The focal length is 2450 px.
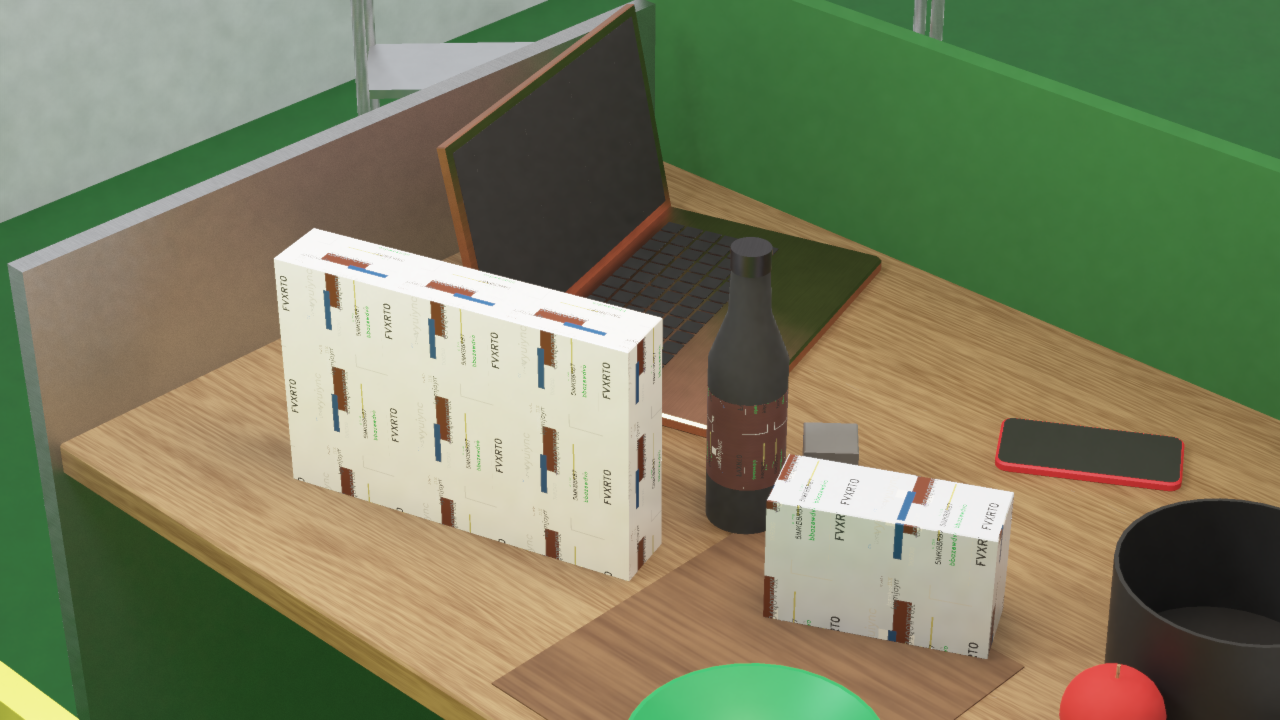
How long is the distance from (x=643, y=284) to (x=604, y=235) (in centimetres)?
6.2

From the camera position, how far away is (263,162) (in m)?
2.02

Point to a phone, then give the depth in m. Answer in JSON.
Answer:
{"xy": [1090, 454], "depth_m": 1.929}

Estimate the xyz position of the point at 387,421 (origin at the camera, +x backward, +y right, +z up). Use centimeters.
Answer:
(-183.7, -19.0, -4.6)

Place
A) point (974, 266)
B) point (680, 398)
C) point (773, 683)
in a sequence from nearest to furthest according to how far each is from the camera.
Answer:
1. point (773, 683)
2. point (680, 398)
3. point (974, 266)

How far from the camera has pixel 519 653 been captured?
1.73 meters

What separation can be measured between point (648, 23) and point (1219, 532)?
0.83 metres

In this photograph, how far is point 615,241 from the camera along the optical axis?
2194 mm

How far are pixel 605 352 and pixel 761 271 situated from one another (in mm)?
132

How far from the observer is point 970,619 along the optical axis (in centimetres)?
170.5

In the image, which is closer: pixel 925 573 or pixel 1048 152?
pixel 925 573

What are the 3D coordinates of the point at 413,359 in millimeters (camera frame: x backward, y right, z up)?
(-1795, -166, 0)

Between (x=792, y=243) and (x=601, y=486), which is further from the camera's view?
(x=792, y=243)

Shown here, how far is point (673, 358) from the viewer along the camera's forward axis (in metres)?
2.05

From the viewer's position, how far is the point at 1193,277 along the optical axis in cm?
199.1

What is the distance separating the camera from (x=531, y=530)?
1.82m

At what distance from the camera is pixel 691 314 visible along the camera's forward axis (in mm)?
2109

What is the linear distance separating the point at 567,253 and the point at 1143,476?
0.54 metres
